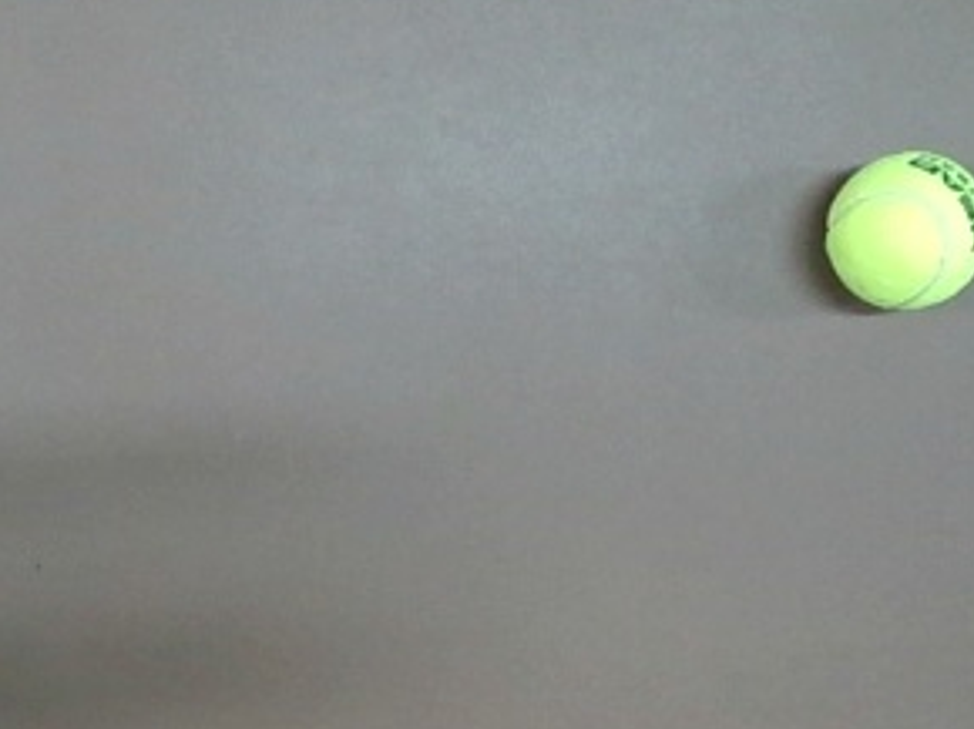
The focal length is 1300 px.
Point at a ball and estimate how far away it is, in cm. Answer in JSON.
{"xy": [908, 216], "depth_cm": 53.5}
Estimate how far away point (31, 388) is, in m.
0.589
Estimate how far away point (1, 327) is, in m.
0.583
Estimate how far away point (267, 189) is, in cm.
57.7
